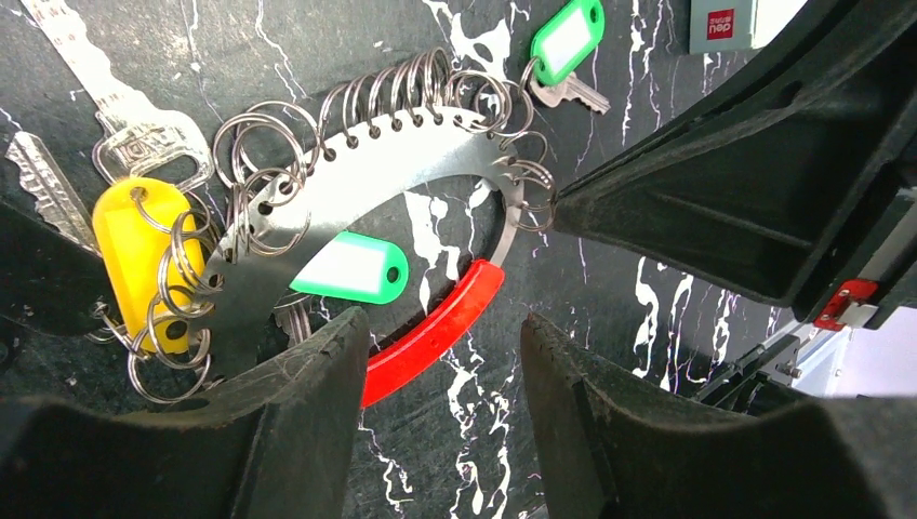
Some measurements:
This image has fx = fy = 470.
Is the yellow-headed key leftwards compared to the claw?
Yep
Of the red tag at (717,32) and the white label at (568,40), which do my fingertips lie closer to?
white label
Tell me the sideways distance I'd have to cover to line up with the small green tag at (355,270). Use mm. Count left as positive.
29
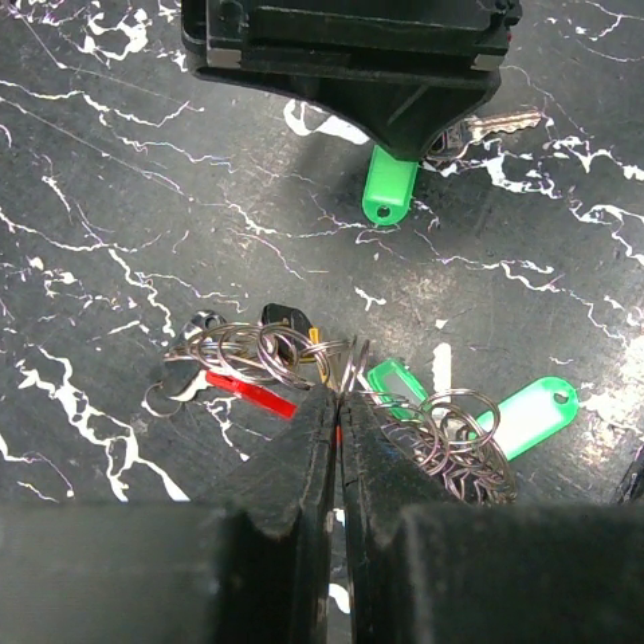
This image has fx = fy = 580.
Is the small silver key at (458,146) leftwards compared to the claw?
Nope
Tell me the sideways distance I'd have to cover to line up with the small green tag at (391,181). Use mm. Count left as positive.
-22
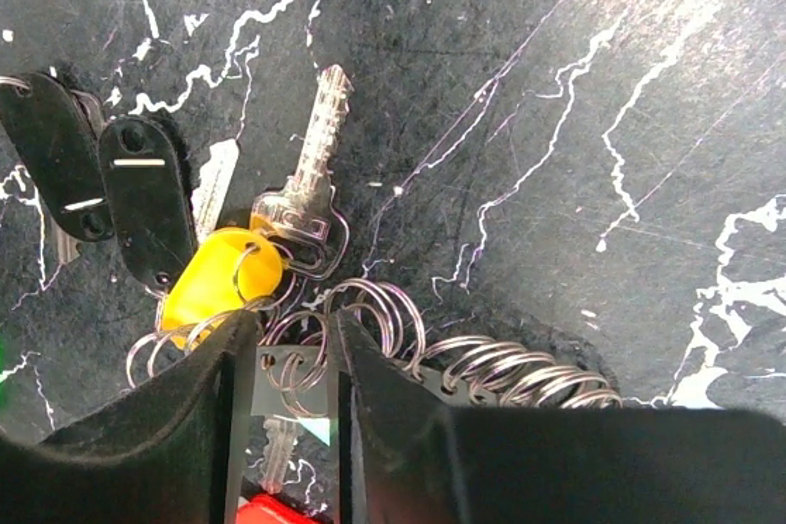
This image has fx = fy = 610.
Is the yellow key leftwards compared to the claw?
Yep
